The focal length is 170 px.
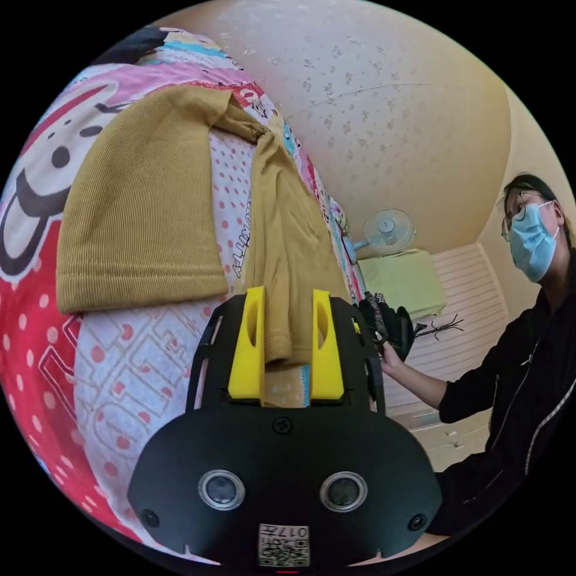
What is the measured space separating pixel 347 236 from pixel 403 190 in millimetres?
712

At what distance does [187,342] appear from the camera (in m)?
0.103

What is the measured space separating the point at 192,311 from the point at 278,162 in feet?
1.171

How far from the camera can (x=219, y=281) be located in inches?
5.01

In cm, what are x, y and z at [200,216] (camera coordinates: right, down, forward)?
(-7.6, -6.5, 12.1)

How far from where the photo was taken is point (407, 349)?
729 mm

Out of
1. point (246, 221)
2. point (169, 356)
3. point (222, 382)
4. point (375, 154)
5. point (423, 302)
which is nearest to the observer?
point (222, 382)

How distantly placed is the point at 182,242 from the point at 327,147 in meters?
1.281

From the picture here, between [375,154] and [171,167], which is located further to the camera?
[375,154]

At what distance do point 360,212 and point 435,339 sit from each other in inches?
77.15

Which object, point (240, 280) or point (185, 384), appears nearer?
point (185, 384)

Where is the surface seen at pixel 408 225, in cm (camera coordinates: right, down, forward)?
(86.9, -51.1, 100.9)

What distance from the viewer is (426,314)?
5.535 ft

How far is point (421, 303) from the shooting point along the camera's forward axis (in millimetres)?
1697

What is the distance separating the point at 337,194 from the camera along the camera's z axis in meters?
1.247

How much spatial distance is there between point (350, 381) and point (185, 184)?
0.594ft

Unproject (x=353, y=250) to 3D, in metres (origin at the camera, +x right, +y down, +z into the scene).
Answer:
(0.513, -0.358, 1.293)

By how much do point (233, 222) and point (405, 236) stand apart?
133.1 cm

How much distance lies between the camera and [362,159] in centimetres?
94.0

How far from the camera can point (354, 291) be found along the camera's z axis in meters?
0.972

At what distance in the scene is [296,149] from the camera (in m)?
0.695

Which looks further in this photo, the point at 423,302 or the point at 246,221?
the point at 423,302

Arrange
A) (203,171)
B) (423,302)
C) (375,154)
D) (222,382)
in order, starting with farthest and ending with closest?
(423,302), (375,154), (203,171), (222,382)
